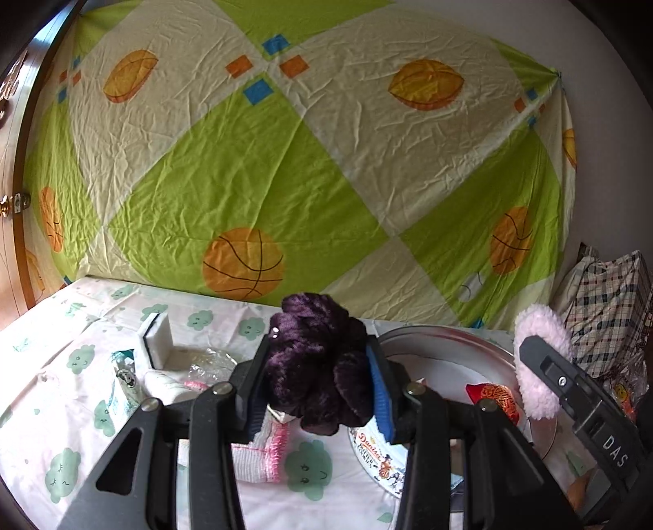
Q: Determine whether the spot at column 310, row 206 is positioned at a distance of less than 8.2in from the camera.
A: no
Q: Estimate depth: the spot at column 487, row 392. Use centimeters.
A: approx. 24.7cm
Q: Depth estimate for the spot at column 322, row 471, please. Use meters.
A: approx. 0.181m
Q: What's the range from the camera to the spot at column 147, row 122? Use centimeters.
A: approx. 29.7cm
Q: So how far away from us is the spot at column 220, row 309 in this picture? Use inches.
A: approx. 16.9in
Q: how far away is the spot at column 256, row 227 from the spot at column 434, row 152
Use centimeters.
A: approx. 32.6cm
